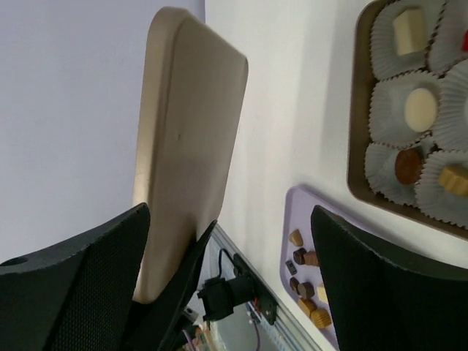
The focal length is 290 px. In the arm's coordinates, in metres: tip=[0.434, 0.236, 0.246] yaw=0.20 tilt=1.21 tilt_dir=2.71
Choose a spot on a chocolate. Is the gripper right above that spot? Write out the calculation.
Chocolate: at (408, 164)
Going straight down, the gripper lands at: (460, 168)
Gap right in the image ≈ -0.043 m
Gap up in the image ≈ -0.007 m
Image right, in the arm's axes = (cos(yaw), sin(yaw)) = (cos(0.20), sin(0.20)) = (0.980, 0.199)
Image up, in the arm's axes = (-sin(yaw), cos(yaw)) = (-0.199, 0.980)
Move = gap right · image right + gap up · image up = -0.043 · (0.980, 0.199) + (-0.007) · (-0.199, 0.980) = (-0.041, -0.015) m
New position = tip + move = (0.434, 0.236) + (-0.041, -0.015) = (0.393, 0.221) m
Distance to move = √((-0.041)² + (-0.015)²) = 0.044 m
Lined up (within 0.02 m)? 0.044 ≥ 0.02, so no
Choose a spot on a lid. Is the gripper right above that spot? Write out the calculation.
Lid: at (195, 73)
Going straight down, the gripper lands at: (460, 168)
Gap right in the image ≈ -0.047 m
Gap up in the image ≈ 0.069 m
Image right, in the arm's axes = (cos(yaw), sin(yaw)) = (cos(0.20), sin(0.20)) = (0.980, 0.199)
Image up, in the arm's axes = (-sin(yaw), cos(yaw)) = (-0.199, 0.980)
Move = gap right · image right + gap up · image up = -0.047 · (0.980, 0.199) + 0.069 · (-0.199, 0.980) = (-0.060, 0.058) m
New position = tip + move = (0.434, 0.236) + (-0.060, 0.058) = (0.374, 0.294) m
Distance to move = √((-0.060)² + 0.058²) = 0.083 m
Lined up (within 0.02 m)? 0.083 ≥ 0.02, so no
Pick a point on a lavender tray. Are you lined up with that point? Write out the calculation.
Lavender tray: at (301, 200)
Going straight down, the gripper lands at: (460, 168)
Gap right in the image ≈ -0.223 m
Gap up in the image ≈ -0.112 m
Image right, in the arm's axes = (cos(yaw), sin(yaw)) = (cos(0.20), sin(0.20)) = (0.980, 0.199)
Image up, in the arm's axes = (-sin(yaw), cos(yaw)) = (-0.199, 0.980)
Move = gap right · image right + gap up · image up = -0.223 · (0.980, 0.199) + (-0.112) · (-0.199, 0.980) = (-0.196, -0.154) m
New position = tip + move = (0.434, 0.236) + (-0.196, -0.154) = (0.238, 0.082) m
Distance to move = √((-0.196)² + (-0.154)²) = 0.249 m
Lined up (within 0.02 m)? 0.249 ≥ 0.02, so no
